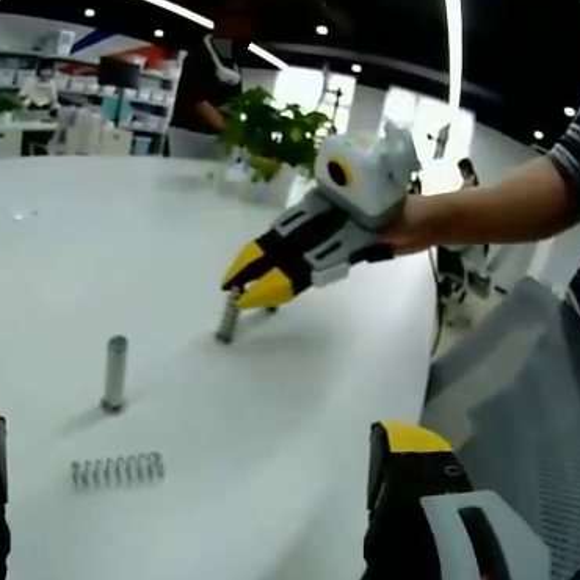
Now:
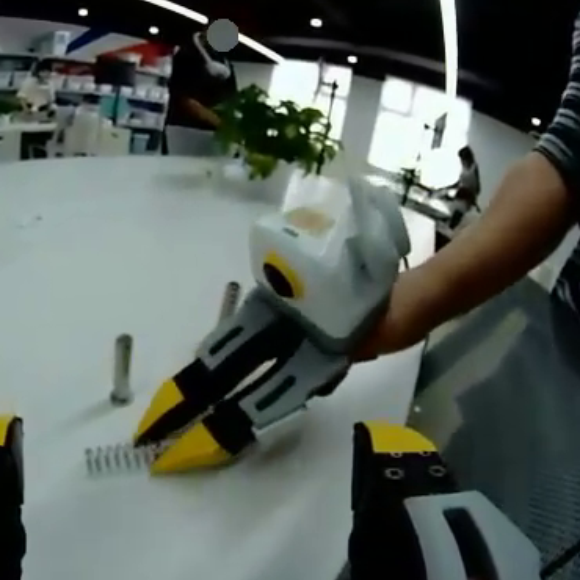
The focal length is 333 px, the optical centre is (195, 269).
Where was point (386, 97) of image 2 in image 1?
[389, 108]
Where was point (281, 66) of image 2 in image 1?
[285, 73]
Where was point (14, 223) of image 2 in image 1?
[9, 217]
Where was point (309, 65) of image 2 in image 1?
[313, 72]
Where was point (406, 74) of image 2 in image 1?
[410, 84]
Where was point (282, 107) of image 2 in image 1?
[288, 110]
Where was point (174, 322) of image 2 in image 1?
[173, 325]
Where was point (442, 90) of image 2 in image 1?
[446, 101]
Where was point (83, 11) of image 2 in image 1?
[90, 12]
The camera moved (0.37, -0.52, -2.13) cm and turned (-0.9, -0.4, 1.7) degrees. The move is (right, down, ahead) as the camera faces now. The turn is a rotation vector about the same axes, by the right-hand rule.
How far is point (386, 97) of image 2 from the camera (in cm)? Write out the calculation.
Same point in image 1: (389, 108)
Lens distortion: too large to triangulate
Depth: about 384.7 cm
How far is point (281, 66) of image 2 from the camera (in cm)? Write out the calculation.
Same point in image 1: (285, 73)
Lens distortion: too large to triangulate
Depth: about 483.3 cm
